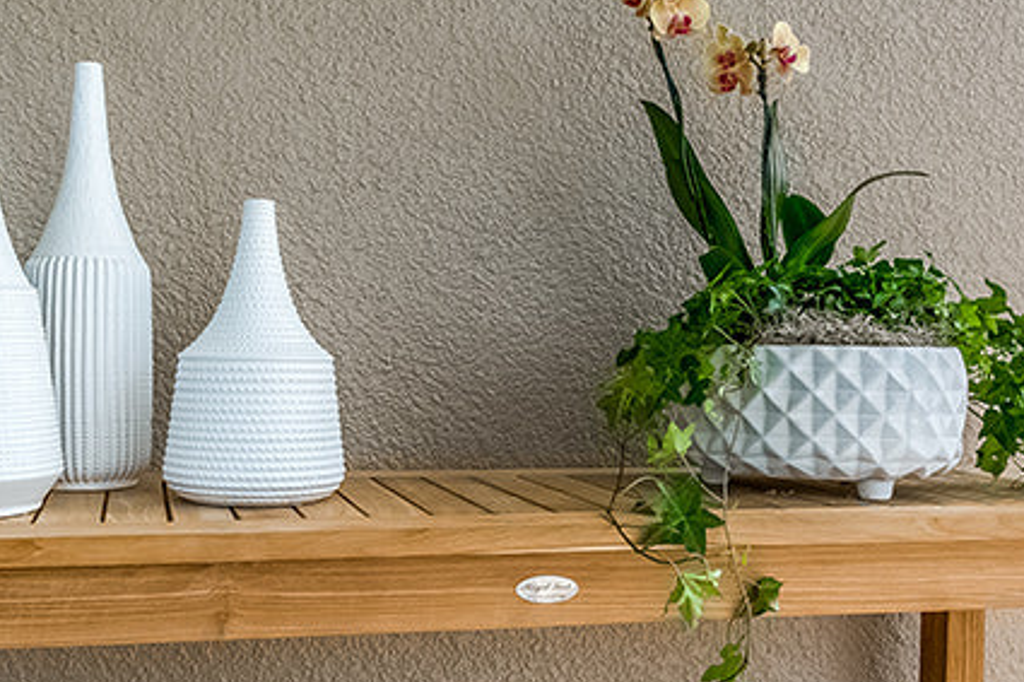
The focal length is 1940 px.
est. length of the diamond patterned planter seen at (839, 415) (m)	0.26
the diamond patterned planter seen at (839, 415) depth value (m)	1.85
distance between the orchid plant seen at (781, 297) and the table apron seen at (386, 596) (m)	0.52
